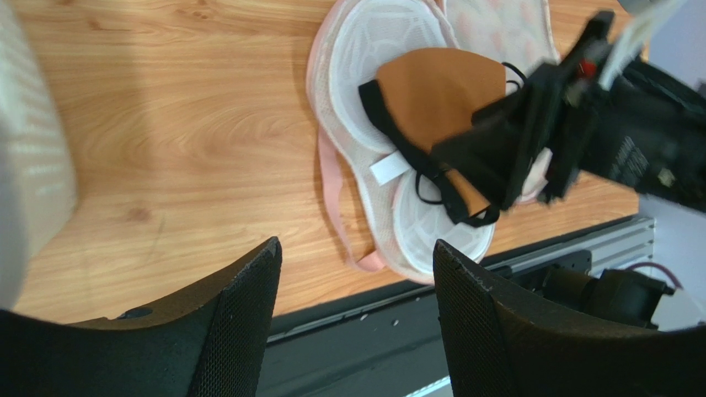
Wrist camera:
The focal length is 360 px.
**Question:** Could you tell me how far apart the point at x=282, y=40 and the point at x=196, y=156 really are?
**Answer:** Around 5.0 inches, point to point.

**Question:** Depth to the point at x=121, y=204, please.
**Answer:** Close to 10.9 inches.

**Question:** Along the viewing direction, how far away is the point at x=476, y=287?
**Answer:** It's roughly 3.7 inches from the lens.

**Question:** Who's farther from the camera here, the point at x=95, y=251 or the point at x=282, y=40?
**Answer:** The point at x=282, y=40 is the more distant one.

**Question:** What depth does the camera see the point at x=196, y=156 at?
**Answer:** The camera is 11.6 inches from the point at x=196, y=156.

